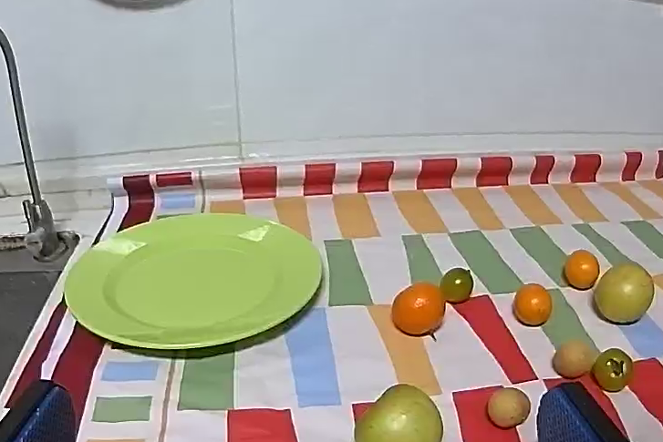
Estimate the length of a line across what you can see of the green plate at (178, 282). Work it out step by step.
Physical span ≈ 22.0 cm
Edge pixels: (64, 290), (321, 273)
Apparent span = √((321 − 64)² + (290 − 273)²) = 258 px
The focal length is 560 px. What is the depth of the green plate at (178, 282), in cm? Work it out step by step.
Depth = focal length × physical span ÷ apparent span = 560 × 22.0 ÷ 258 = 47.8 cm
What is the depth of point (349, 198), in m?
0.64
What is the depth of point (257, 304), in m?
0.44
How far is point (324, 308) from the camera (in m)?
0.45
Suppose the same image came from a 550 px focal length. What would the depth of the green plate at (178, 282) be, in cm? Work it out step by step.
Depth = focal length × physical span ÷ apparent span = 550 × 22.0 ÷ 258 = 46.9 cm
